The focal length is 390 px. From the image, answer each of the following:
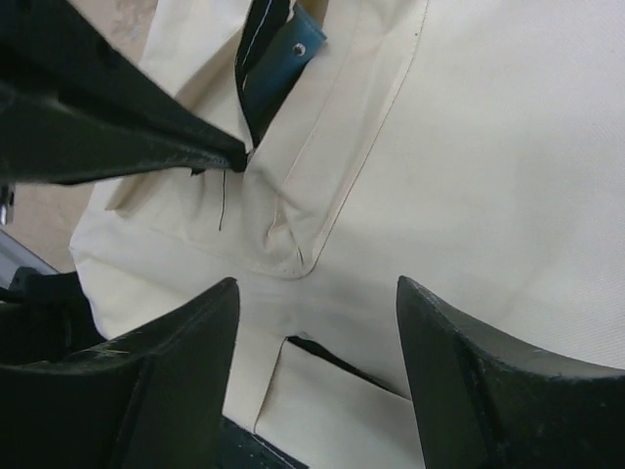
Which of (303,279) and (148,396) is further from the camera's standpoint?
(303,279)

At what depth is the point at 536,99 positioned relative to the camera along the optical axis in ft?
0.558

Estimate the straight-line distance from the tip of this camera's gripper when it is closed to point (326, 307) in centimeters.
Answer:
5.4

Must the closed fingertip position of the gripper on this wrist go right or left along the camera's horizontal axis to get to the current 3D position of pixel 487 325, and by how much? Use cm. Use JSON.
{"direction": "right", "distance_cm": 4.3}

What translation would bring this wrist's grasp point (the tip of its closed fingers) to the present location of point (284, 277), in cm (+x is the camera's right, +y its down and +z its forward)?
(-1.7, 0.1, 5.4)

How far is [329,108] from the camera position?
0.208 metres

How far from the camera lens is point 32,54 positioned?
0.084 m

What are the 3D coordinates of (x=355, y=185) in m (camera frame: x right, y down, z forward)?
(0.019, -0.029, 0.203)

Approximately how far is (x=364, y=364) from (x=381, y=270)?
47 millimetres

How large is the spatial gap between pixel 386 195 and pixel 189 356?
132 mm

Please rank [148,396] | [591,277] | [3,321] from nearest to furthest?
1. [148,396]
2. [591,277]
3. [3,321]

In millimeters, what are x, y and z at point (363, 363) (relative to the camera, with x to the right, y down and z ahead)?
(21, 61, 190)

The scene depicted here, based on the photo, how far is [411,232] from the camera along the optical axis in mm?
187

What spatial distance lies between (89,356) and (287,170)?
0.145 meters

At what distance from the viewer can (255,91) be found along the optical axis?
0.200 m

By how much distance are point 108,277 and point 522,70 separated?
27.2 cm

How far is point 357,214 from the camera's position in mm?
200

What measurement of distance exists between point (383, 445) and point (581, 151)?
0.156 m

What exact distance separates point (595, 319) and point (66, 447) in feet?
0.571

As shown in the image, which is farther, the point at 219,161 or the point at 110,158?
the point at 219,161

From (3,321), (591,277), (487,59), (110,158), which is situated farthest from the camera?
(3,321)

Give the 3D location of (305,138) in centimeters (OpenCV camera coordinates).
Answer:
(-0.8, -5.5, 20.7)

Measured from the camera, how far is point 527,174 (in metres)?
0.167

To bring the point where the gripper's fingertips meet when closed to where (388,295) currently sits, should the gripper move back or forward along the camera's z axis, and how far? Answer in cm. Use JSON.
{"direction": "forward", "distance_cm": 3.8}

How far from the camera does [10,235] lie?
426 mm

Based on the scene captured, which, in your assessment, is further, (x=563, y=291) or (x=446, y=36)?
(x=446, y=36)

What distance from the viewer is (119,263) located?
255 mm
